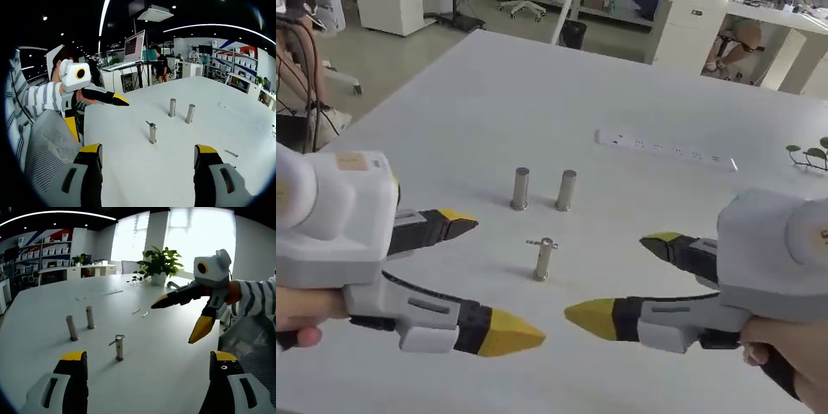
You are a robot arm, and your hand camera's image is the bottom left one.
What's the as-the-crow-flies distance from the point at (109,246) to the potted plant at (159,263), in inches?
~163.0 in
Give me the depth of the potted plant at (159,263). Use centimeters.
Around 86.6 cm.
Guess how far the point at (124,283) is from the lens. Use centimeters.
That's 90.9 cm.
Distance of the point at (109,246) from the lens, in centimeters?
399.4 cm.
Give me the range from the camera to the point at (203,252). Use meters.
Looks like 1.907 m.
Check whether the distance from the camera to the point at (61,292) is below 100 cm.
yes
